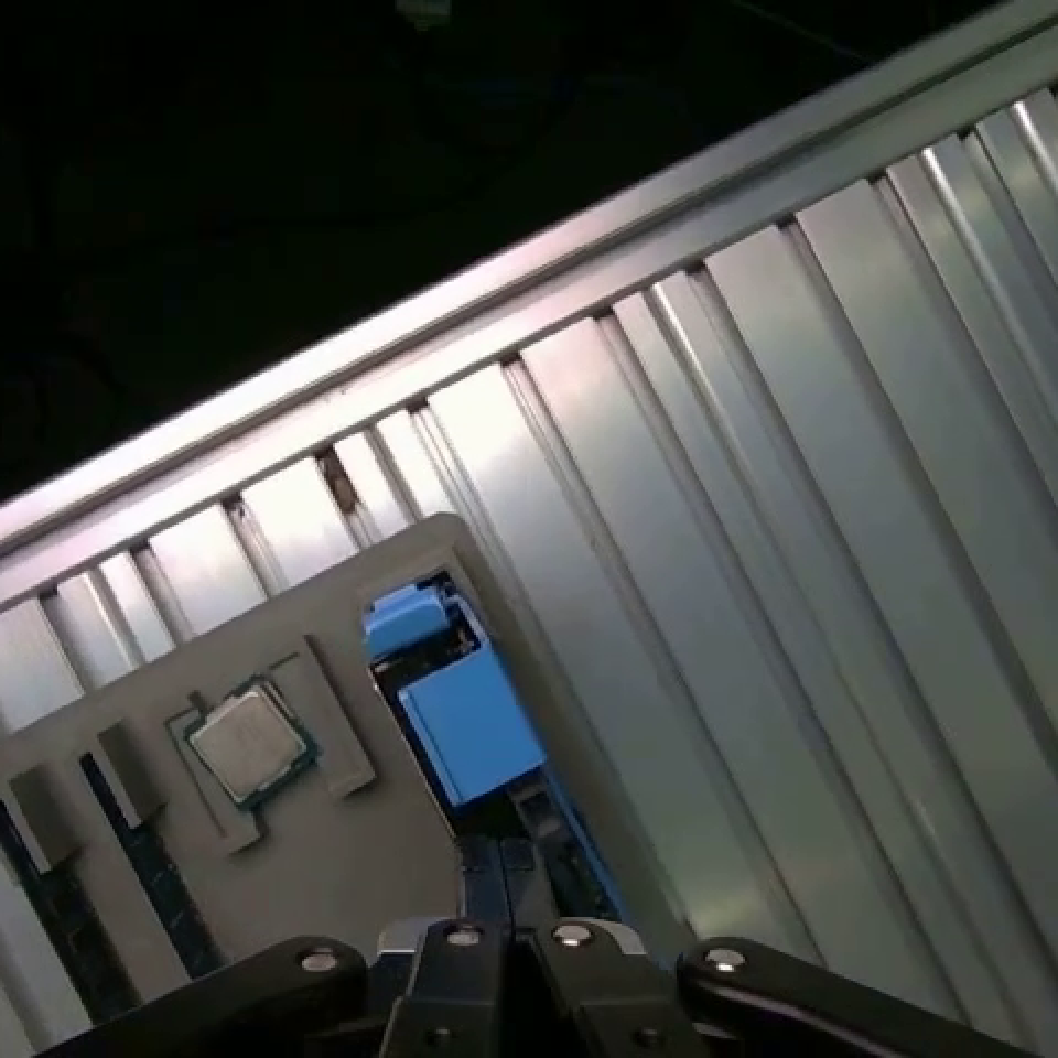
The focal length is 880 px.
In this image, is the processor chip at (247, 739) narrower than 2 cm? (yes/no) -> no
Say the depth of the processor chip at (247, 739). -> ~31.1 cm
